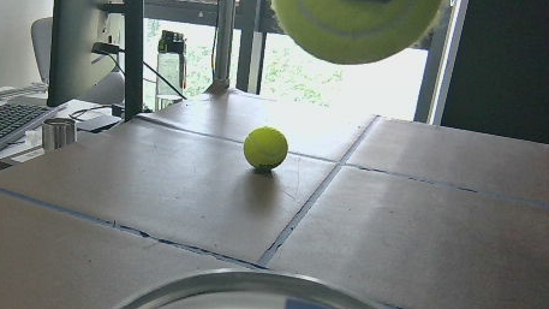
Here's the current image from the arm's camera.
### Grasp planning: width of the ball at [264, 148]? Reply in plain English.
The ball at [264, 148]: about 6.4 cm.

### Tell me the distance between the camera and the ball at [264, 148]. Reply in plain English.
It's about 83.0 cm away.

